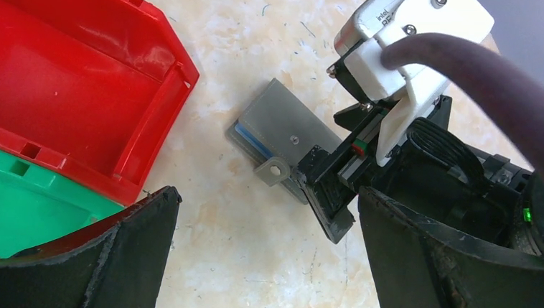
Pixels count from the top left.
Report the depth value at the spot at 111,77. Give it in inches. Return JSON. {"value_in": 9.9}
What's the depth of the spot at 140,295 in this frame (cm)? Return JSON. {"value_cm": 10.5}
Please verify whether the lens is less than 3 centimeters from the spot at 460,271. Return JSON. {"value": false}
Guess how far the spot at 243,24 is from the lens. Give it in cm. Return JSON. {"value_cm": 32.3}
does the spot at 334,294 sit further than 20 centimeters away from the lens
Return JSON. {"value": true}
